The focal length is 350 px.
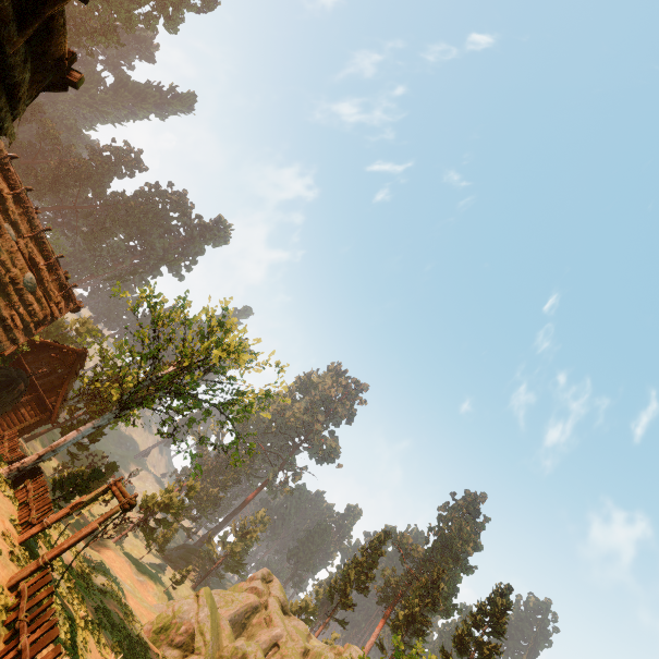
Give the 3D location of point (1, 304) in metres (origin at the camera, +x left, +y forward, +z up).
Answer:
(17.03, 17.80, 1.29)

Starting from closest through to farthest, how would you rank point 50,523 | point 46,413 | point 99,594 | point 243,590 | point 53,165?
point 50,523 < point 99,594 < point 46,413 < point 243,590 < point 53,165

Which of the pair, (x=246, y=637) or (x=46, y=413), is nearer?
(x=46, y=413)

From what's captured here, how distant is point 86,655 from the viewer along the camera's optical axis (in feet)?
41.9

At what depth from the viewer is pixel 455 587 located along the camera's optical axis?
62.1 metres

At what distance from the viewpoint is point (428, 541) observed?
6816 cm

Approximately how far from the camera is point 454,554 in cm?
6262

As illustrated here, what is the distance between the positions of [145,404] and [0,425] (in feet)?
55.5

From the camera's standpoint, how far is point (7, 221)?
1875 cm

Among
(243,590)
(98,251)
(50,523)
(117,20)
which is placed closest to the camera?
(50,523)

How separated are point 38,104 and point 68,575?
77979mm

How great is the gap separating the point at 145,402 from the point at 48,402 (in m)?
15.8

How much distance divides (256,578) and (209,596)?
16.4 m

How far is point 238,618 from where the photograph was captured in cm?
3733

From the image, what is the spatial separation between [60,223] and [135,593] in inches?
2835

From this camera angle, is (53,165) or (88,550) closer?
(88,550)

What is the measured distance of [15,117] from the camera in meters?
5.61

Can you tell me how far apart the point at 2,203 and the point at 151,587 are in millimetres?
43261

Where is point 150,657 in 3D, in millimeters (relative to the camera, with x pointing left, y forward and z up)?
(12423, 23748, -22723)

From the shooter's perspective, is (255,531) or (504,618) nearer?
(504,618)

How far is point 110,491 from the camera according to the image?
1457cm

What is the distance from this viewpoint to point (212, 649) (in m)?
27.1

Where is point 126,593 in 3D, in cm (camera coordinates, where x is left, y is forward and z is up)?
(1885, 3180, -2446)
